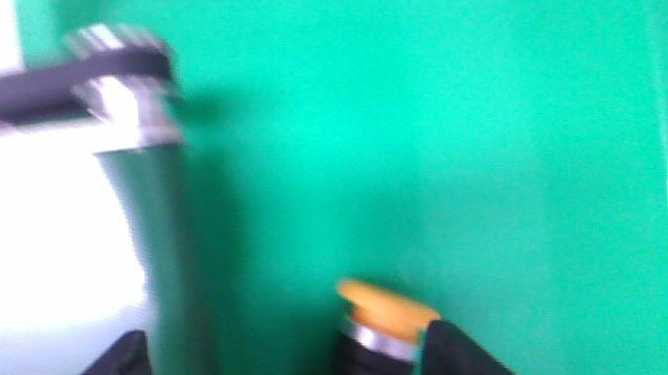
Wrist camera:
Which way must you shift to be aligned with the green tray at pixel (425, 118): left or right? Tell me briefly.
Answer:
Should be right.
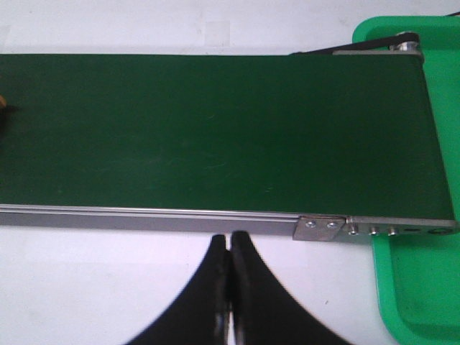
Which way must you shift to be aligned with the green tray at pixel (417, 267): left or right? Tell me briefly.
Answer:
Should be right.
